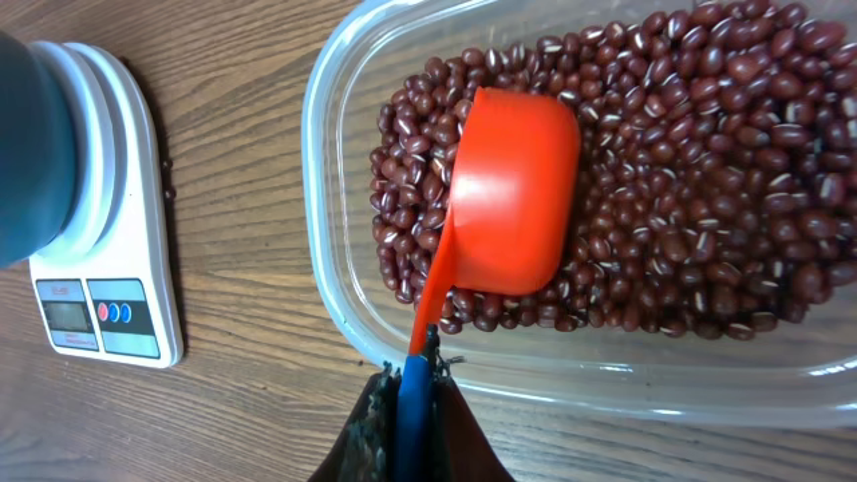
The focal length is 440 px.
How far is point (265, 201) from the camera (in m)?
0.249
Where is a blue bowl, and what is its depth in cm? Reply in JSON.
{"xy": [36, 131], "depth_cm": 23.4}
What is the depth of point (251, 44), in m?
0.246
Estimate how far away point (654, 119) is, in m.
0.128
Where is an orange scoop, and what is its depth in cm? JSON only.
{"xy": [498, 255], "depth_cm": 12.1}
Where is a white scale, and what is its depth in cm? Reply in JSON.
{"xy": [99, 272], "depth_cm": 29.3}
